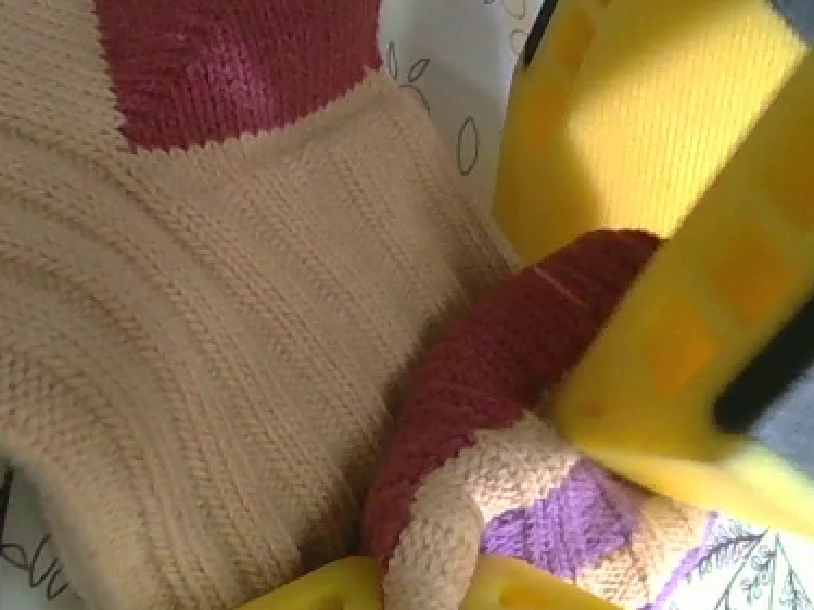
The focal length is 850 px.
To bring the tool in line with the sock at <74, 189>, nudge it left.
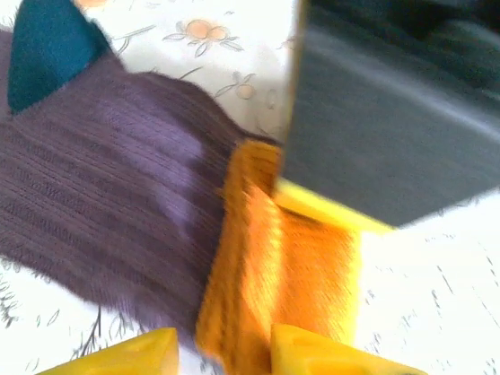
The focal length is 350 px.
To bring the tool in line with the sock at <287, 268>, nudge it right.
